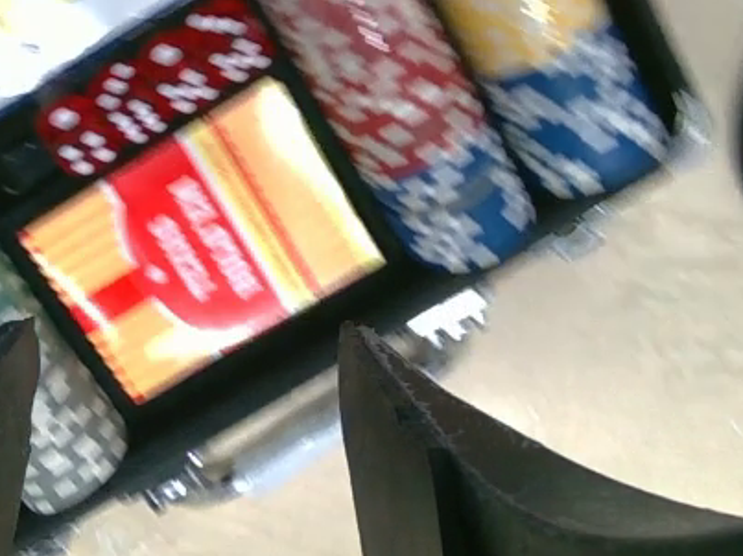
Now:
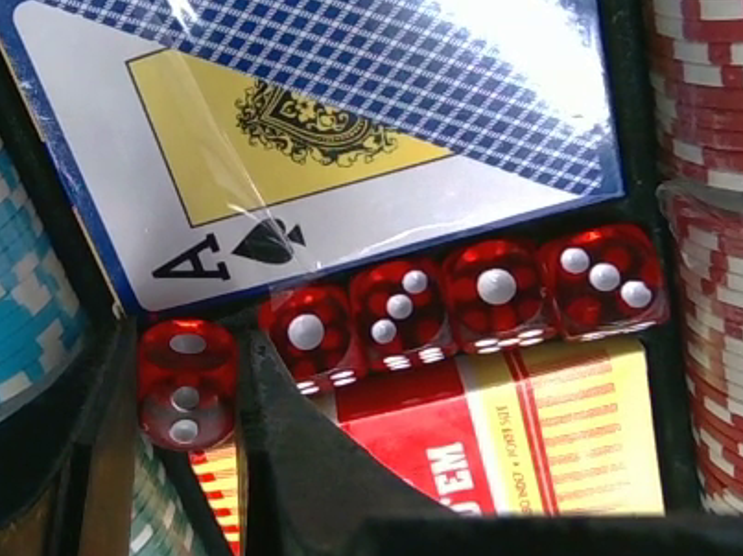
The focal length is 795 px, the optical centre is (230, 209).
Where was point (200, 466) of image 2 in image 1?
[29, 243]
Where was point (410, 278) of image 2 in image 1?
[116, 68]
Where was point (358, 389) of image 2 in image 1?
[118, 160]
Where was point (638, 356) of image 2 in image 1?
[276, 86]
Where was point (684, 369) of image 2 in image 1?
[303, 82]
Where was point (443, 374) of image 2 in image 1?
[167, 134]
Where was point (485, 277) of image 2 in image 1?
[162, 52]
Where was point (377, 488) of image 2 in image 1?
on the gripper
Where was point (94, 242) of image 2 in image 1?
out of view
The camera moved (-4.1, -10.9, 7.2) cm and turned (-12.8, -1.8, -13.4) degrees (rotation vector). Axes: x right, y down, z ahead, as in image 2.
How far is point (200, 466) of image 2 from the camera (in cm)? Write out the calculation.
In image 1: (29, 243)
Lens distortion: small
Without the rotation = (29, 243) rotated by (12.8, 1.8, 13.4) degrees = (70, 20)
Parallax in y = 20 - 466 = -446 px
Pixels from centre = 20 - 209 = -189 px
Depth = (focal length * move down - pixels from centre * move ahead) / parallax = (795 * (-10.9) - (-189) * 7.2) / (-446) = (-8665.5 - (-1360.8)) / (-446) = -7304.7 / (-446) = 16.4 cm
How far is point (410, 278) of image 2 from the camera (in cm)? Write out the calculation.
In image 1: (116, 68)
Lens distortion: small
Without the rotation = (116, 68) rotated by (12.8, 1.8, 13.4) degrees = (194, -146)
Parallax in y = -146 - 278 = -424 px
Pixels from centre = -146 - 209 = -355 px
Depth = (focal length * move down - pixels from centre * move ahead) / parallax = (795 * (-10.9) - (-355) * 7.2) / (-424) = (-8665.5 - (-2556)) / (-424) = -6109.5 / (-424) = 14.4 cm
